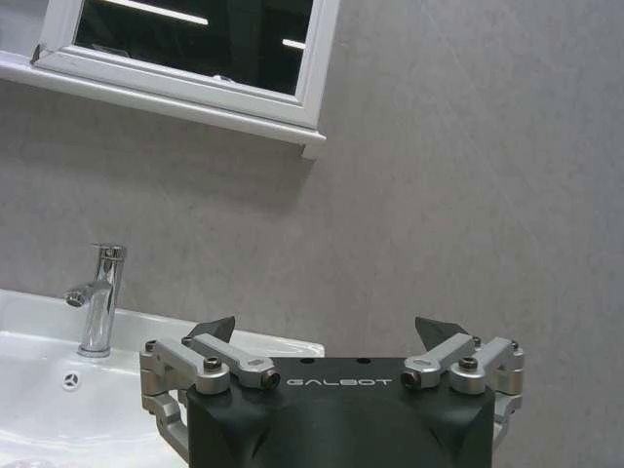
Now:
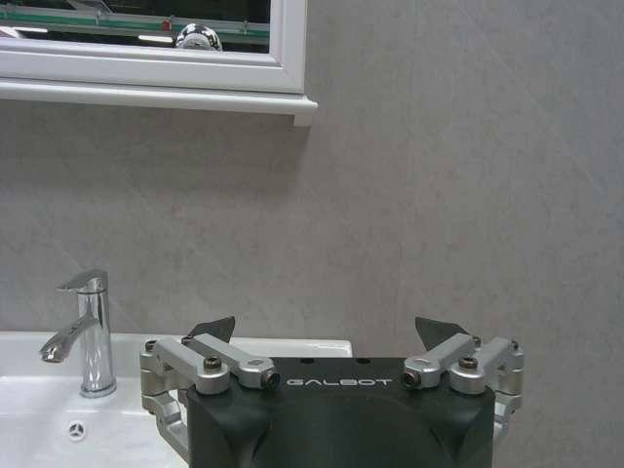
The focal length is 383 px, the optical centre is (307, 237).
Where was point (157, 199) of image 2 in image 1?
[178, 197]
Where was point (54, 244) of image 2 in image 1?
[80, 221]
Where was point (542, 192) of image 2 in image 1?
[494, 241]
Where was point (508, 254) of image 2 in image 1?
[464, 289]
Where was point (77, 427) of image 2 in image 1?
[72, 377]
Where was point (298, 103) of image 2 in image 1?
[311, 135]
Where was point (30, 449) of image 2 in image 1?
[25, 392]
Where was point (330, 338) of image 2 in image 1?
[305, 340]
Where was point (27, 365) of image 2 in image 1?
[30, 324]
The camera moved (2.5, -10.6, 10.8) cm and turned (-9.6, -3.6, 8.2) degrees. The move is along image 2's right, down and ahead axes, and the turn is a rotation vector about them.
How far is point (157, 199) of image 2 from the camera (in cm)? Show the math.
In image 1: (178, 197)
Lens distortion: small
Corrected for the turn = (178, 197) rotated by (9.6, 3.6, -8.2) degrees = (192, 150)
Disparity in y = 150 − 199 = -49 px
Pixels from centre = 150 − 237 = -87 px
Depth = (focal length × move down − pixels from centre × move ahead) / disparity = (383 × (-10.6) − (-87) × 10.8) / (-49) = (-4059.8 − (-939.6)) / (-49) = -3120.2 / (-49) = 63.7 cm
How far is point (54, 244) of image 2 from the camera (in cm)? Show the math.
In image 1: (80, 221)
Lens distortion: small
Corrected for the turn = (80, 221) rotated by (9.6, 3.6, -8.2) degrees = (104, 188)
Disparity in y = 188 − 244 = -56 px
Pixels from centre = 188 − 237 = -49 px
Depth = (focal length × move down − pixels from centre × move ahead) / disparity = (383 × (-10.6) − (-49) × 10.8) / (-56) = (-4059.8 − (-529.2)) / (-56) = -3530.6 / (-56) = 63.0 cm
